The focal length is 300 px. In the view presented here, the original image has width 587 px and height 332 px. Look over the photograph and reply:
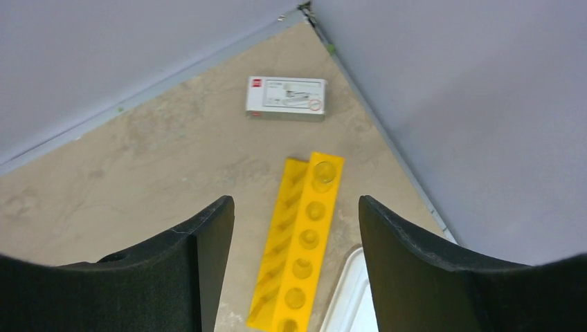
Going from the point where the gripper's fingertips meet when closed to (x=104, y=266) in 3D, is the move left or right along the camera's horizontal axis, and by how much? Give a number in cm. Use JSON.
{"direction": "left", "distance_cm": 3.9}

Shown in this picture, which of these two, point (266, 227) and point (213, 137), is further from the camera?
point (213, 137)

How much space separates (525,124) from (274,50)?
36.4 centimetres

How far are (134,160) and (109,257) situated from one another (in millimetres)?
427

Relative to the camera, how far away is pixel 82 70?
15.48 inches

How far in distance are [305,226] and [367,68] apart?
0.251 metres

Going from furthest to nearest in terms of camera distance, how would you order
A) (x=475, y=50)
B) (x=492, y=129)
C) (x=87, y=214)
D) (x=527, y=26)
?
(x=87, y=214) > (x=492, y=129) > (x=475, y=50) > (x=527, y=26)

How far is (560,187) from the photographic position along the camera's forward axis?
230 millimetres

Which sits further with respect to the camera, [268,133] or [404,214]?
[268,133]

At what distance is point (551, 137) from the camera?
216 millimetres

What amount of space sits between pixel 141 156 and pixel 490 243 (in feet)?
1.619

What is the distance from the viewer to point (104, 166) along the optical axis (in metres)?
0.451

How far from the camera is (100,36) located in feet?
1.188

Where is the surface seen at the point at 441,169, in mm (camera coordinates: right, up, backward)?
(184, 2, -387)

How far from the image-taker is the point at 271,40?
0.482 m

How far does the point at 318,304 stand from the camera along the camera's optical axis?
40.3 cm

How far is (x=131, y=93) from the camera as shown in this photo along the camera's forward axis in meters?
0.470

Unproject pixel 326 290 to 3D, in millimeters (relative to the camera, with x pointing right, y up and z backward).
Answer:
(37, -162, -407)

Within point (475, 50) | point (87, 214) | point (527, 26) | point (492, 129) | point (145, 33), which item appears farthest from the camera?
point (87, 214)

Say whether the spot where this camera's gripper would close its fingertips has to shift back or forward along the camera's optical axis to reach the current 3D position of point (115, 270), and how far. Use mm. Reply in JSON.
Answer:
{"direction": "back", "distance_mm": 96}

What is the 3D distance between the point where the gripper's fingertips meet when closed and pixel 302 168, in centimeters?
27.6

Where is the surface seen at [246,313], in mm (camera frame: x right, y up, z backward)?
(-71, -193, -405)

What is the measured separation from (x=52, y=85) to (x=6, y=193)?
0.197m

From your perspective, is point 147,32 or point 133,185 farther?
point 133,185

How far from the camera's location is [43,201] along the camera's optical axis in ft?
1.454

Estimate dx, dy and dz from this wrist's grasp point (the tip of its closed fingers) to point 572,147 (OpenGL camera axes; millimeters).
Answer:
(190, 31, -55)

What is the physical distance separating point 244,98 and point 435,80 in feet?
0.904
